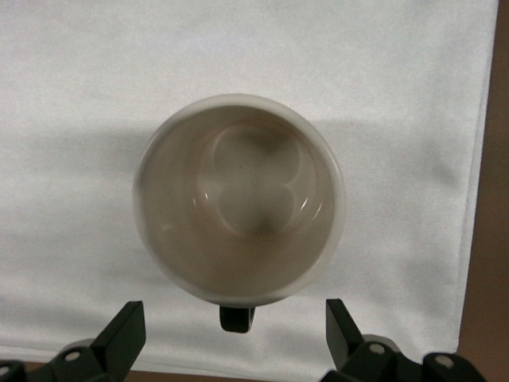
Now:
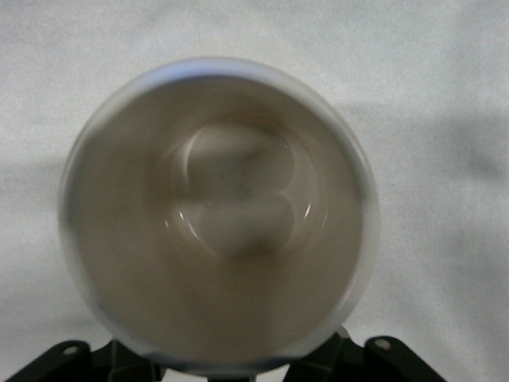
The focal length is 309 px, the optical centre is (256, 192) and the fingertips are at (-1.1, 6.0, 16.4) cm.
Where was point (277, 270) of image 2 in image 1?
[276, 244]
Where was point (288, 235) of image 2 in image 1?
[288, 219]
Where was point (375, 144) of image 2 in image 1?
[362, 144]
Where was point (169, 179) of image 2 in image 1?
[199, 165]
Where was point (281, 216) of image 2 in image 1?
[284, 203]
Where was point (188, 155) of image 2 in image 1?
[216, 147]
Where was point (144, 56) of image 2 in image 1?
[184, 52]
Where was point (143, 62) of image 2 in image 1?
[183, 57]
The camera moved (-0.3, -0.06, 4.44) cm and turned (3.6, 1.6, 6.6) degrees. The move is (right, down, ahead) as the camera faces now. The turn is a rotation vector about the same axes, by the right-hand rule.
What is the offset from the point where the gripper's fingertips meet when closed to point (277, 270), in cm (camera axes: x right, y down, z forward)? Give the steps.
In image 1: (276, 244)
Lens distortion: small
With the camera's turn undone = (276, 244) rotated by (-3.6, -1.6, -6.6) degrees = (275, 262)
Shift in y = 262 − 270 = -8 px, too small to triangulate
Depth ≈ 16.3 cm
Right of the camera = (x − centre x) × depth ÷ focal length = (277 − 256) × 16.3 ÷ 309 = 1.1 cm
Down from the camera = (y − centre y) × depth ÷ focal length = (270 − 192) × 16.3 ÷ 309 = 4.1 cm
Offset = (right, down, depth) − fingertips = (1.1, 4.1, 16.3) − (-1.1, 6.0, 16.4) = (2.2, -1.9, -0.1) cm
Would closing now pinch that exact spot? maybe
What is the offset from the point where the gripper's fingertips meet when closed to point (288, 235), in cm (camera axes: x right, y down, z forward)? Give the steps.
In image 1: (288, 219)
Lens distortion: too large to triangulate
Depth ≈ 17.0 cm
Right of the camera = (x − centre x) × depth ÷ focal length = (288 − 256) × 17.0 ÷ 309 = 1.8 cm
Down from the camera = (y − centre y) × depth ÷ focal length = (235 − 192) × 17.0 ÷ 309 = 2.4 cm
Offset = (right, down, depth) − fingertips = (1.8, 2.4, 17.0) − (-1.1, 6.0, 16.4) = (2.9, -3.6, 0.6) cm
Would closing now pinch that exact spot? no
